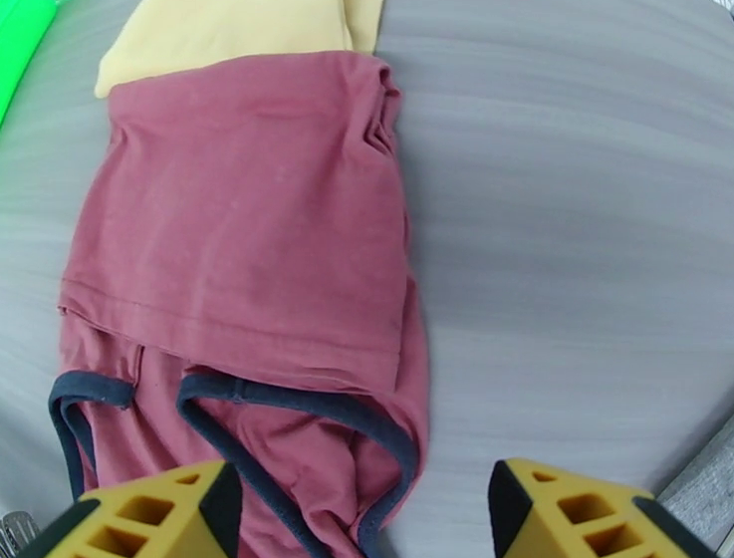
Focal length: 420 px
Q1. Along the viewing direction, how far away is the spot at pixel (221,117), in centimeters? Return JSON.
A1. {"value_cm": 24.9}

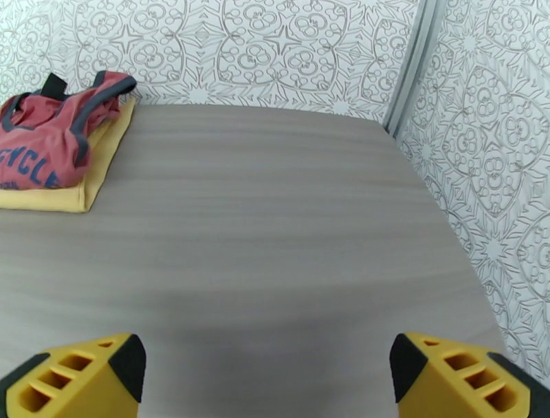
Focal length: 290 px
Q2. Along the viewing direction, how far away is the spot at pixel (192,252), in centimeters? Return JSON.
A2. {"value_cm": 22.5}

